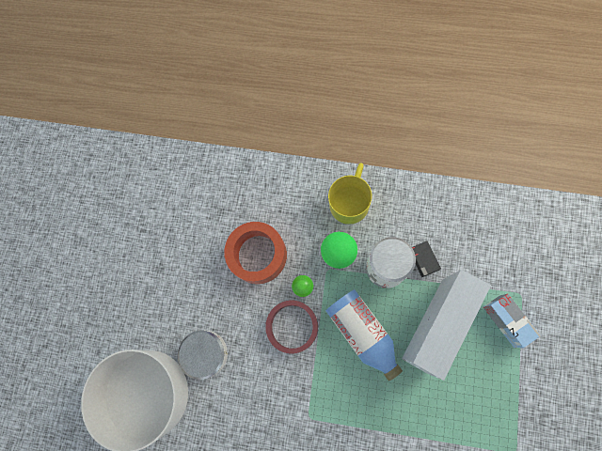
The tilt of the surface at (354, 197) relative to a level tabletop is 0°.
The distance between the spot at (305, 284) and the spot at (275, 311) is 3 inches.
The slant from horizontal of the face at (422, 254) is 0°.
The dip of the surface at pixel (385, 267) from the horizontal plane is 0°.
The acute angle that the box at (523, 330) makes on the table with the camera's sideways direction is 56°.
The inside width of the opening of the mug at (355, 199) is 3 inches.
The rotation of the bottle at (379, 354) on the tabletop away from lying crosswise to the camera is 54°.
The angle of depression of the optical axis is 76°.
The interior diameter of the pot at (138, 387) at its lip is 6 inches.
